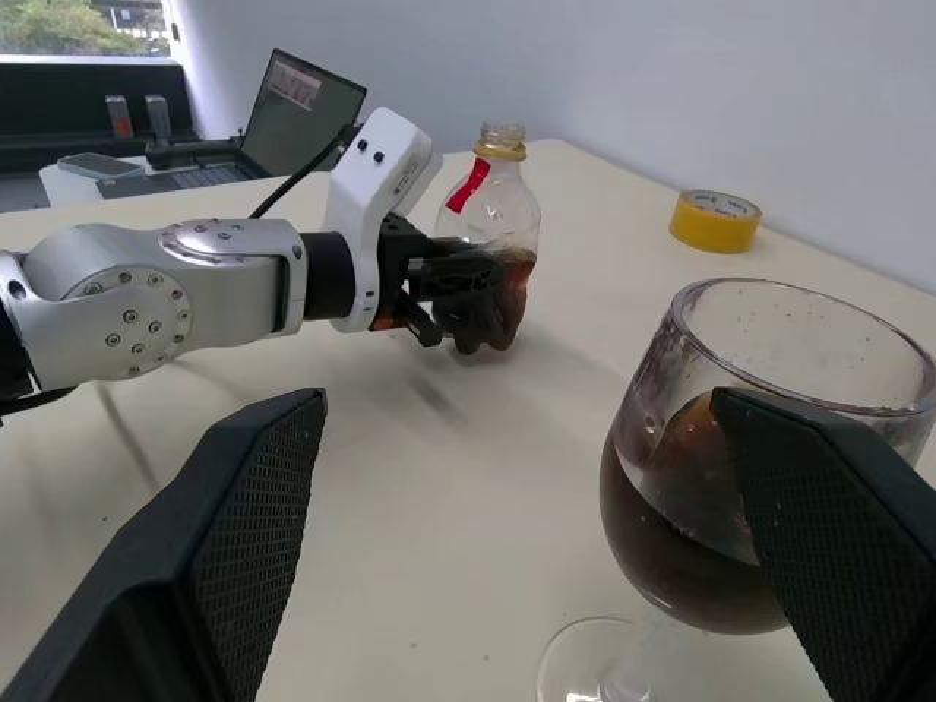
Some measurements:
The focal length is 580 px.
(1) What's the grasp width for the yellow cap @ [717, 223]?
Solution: 0.085 m
